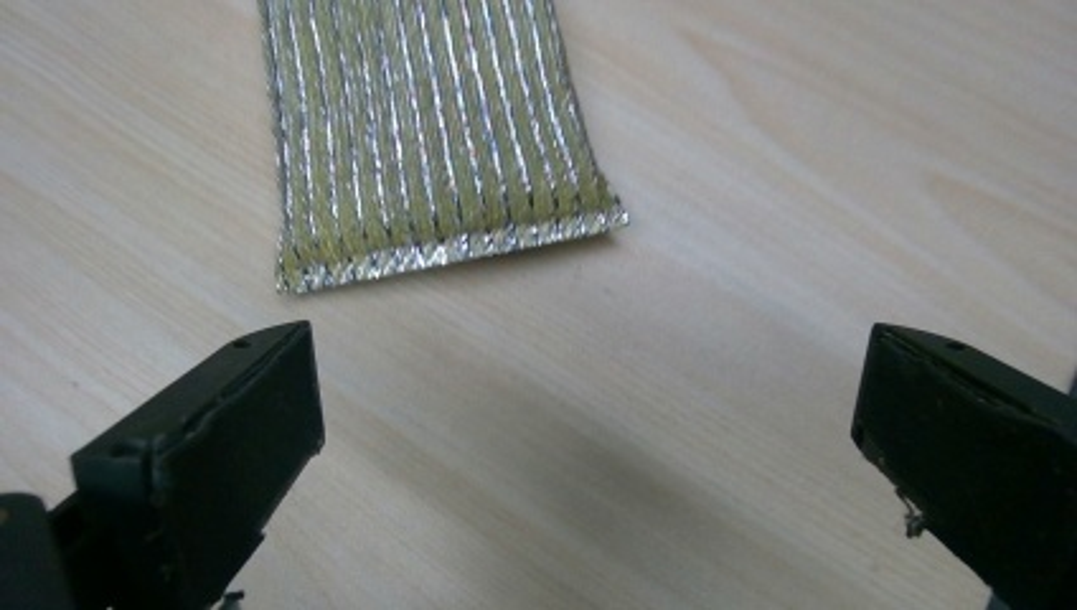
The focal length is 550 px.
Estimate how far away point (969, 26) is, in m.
0.184
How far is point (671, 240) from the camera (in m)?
0.164
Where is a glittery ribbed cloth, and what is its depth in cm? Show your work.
Position in the image: (438, 171)
Opposite edges: (280, 146), (582, 129)
Apparent size = √((582 - 280)² + (146 - 129)²) = 302 px
Physical size ≈ 9.3 cm
Distance from the camera = focal length · physical size / apparent size = 550 · 9.3 / 302 = 16.9 cm
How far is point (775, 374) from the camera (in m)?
0.154
